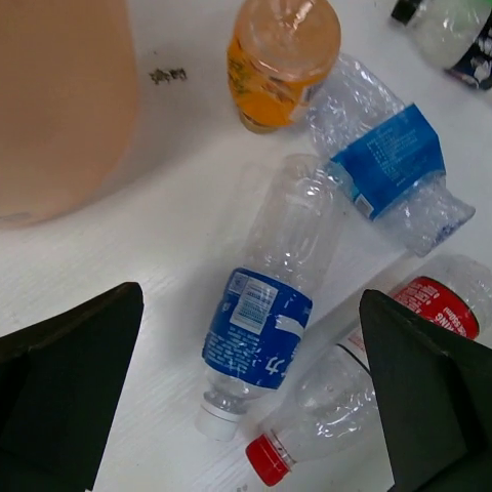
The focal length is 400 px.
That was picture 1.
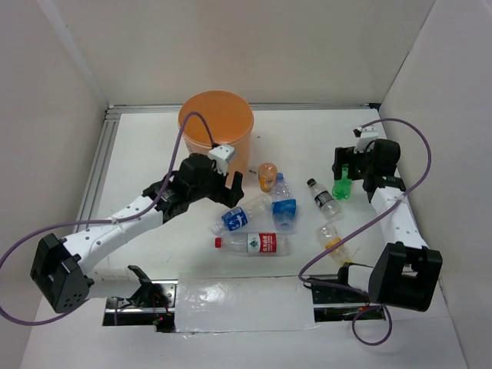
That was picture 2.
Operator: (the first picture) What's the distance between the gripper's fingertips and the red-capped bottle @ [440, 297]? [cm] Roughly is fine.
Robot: 20 cm.
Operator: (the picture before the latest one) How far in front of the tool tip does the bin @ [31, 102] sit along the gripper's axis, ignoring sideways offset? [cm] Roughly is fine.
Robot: 8 cm.
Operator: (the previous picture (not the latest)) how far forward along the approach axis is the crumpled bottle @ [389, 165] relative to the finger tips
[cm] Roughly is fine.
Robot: 17 cm.
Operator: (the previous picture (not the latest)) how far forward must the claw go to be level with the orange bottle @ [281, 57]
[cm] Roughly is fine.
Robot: 14 cm.
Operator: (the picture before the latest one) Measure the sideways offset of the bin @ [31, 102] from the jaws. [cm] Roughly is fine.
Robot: Left: 10 cm.
